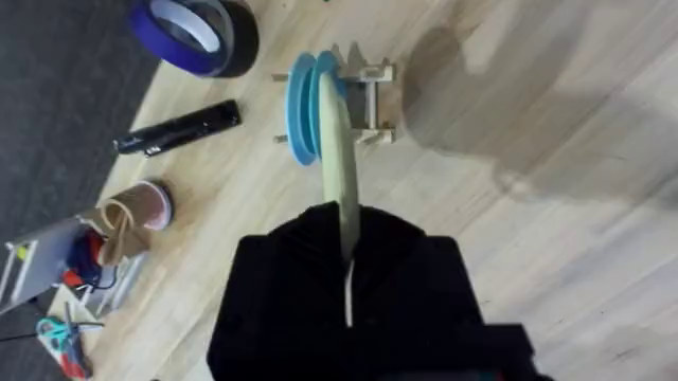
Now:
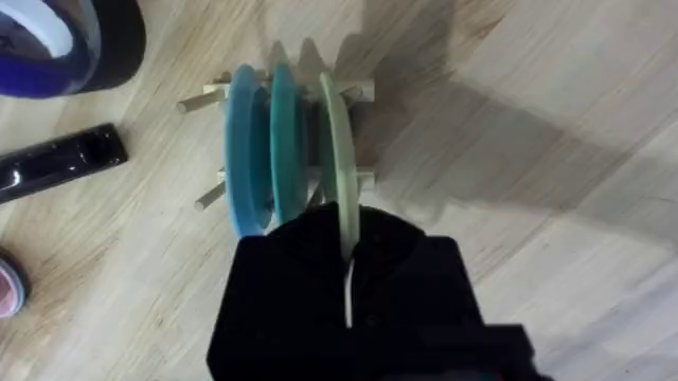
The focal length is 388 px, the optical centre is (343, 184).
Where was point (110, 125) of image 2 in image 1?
[233, 101]
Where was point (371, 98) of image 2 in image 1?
[390, 79]
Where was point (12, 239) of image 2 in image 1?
[169, 175]
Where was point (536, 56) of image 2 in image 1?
[507, 47]
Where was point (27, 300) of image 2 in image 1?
[172, 218]
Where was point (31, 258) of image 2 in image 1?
[178, 189]
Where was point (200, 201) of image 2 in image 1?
[277, 137]
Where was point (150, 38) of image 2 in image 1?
[261, 44]
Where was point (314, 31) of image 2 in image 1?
[358, 36]
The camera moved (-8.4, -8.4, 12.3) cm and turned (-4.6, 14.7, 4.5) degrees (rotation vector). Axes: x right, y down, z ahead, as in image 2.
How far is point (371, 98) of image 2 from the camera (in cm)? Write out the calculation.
Same point in image 1: (390, 79)
Lens distortion: small
Corrected for the turn = (390, 79) rotated by (4.6, -14.7, -4.5) degrees = (280, 45)
Disparity in x = 280 − 371 = -91 px
Pixels from centre = 280 − 343 = -63 px
Depth = (focal length × move right − pixels from centre × move ahead) / disparity = (388 × (-8.4) − (-63) × 12.3) / (-91) = (-3259.2 − (-774.9)) / (-91) = -2484.3 / (-91) = 27.3 cm
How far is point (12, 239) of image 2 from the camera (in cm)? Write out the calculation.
Same point in image 1: (169, 175)
Lens distortion: small
Corrected for the turn = (169, 175) rotated by (4.6, -14.7, -4.5) degrees = (28, 160)
Disparity in y = 160 − 239 = -79 px
Pixels from centre = 160 − 184 = -24 px
Depth = (focal length × move down − pixels from centre × move ahead) / disparity = (388 × (-8.4) − (-24) × 12.3) / (-79) = (-3259.2 − (-295.2)) / (-79) = -2964 / (-79) = 37.5 cm
